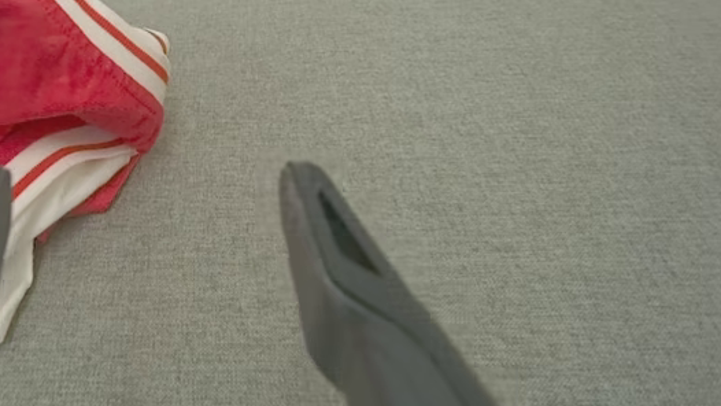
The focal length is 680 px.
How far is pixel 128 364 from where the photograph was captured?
197 millimetres

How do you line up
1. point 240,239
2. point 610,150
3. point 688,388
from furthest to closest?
point 610,150 > point 240,239 > point 688,388

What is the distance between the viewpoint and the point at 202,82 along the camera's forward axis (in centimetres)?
30.3

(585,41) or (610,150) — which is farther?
(585,41)

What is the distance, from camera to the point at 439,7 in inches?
14.92

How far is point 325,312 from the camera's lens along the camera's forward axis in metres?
0.091

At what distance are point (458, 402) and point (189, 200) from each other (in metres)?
0.185

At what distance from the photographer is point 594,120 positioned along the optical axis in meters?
0.299

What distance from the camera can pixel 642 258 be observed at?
245 millimetres

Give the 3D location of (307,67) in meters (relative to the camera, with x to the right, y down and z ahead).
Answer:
(-0.024, -0.064, 0.319)

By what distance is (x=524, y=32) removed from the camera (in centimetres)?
35.5

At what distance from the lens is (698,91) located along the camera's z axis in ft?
1.060

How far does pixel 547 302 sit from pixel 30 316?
0.163m

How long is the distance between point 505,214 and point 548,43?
0.428 feet

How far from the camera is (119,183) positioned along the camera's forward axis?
244 mm

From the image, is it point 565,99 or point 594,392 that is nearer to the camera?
point 594,392

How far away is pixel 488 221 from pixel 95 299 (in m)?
0.137

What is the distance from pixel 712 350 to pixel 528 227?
0.061 meters

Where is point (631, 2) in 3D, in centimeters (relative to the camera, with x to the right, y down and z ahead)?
(13.5, -10.5, 39.0)

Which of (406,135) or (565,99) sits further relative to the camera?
(565,99)

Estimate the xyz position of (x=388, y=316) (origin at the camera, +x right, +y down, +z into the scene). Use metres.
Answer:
(0.003, 0.013, 0.085)

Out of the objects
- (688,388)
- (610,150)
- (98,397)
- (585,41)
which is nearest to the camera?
(98,397)

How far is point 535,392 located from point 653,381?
32 millimetres
